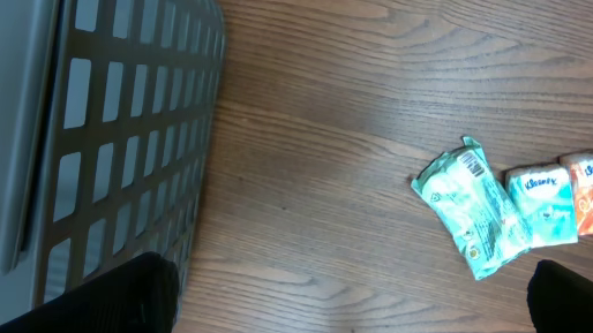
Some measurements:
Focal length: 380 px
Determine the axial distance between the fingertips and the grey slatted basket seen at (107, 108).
7.5cm
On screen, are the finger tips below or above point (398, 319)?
above
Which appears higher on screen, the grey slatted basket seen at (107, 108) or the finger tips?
the grey slatted basket seen at (107, 108)
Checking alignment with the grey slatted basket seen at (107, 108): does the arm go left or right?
left
